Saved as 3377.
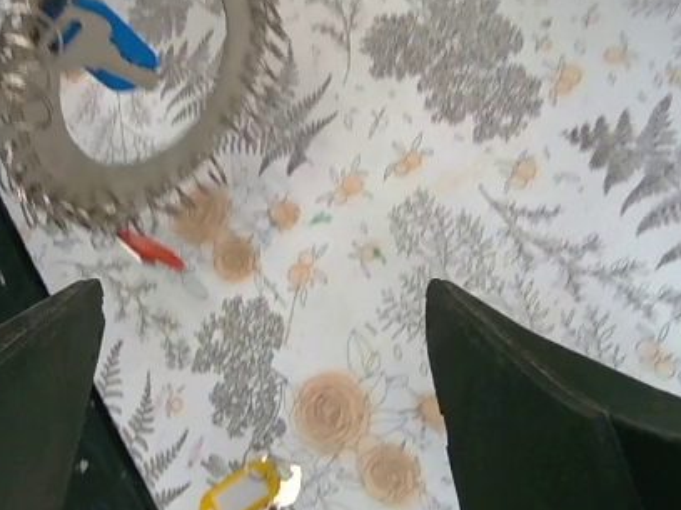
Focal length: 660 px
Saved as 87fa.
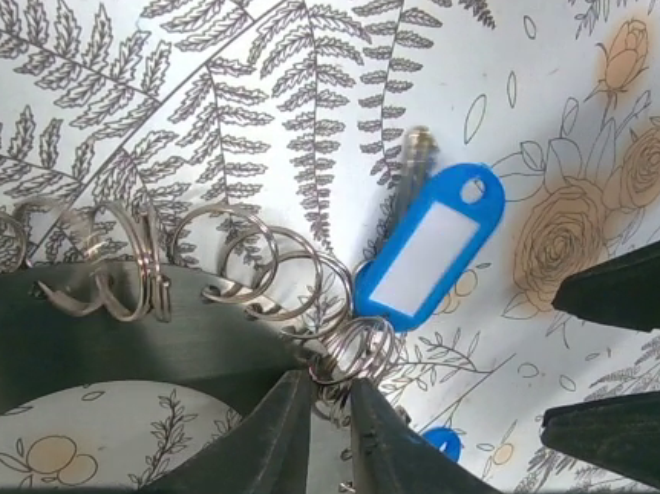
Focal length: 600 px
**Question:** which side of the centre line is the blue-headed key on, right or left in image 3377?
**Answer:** Left

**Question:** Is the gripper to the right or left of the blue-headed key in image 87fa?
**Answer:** Left

